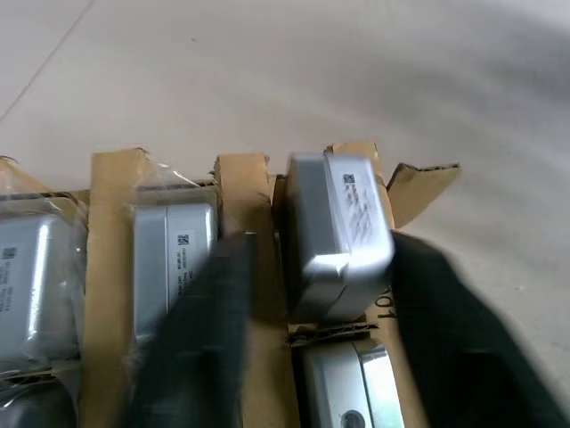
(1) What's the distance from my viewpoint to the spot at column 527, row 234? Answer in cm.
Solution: 17.4
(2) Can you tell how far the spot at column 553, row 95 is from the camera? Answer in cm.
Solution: 21.3
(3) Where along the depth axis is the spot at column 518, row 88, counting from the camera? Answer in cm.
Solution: 21.1
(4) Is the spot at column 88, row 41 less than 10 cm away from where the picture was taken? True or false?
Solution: false
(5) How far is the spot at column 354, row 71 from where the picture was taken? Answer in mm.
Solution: 199
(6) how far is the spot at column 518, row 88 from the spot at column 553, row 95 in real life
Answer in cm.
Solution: 2.3
